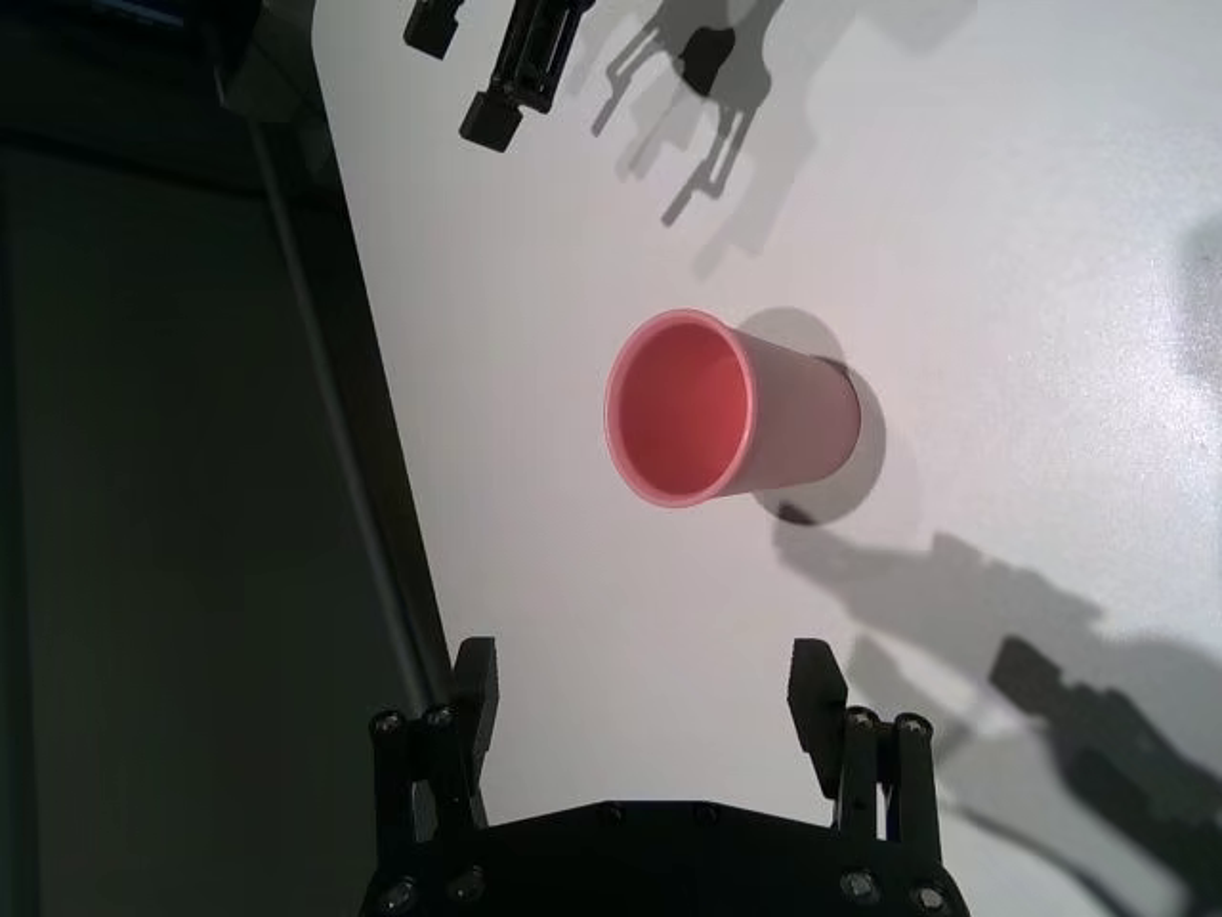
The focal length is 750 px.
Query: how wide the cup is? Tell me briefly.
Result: About 0.059 m across.
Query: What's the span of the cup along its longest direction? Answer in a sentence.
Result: I'd put the cup at 0.096 m.
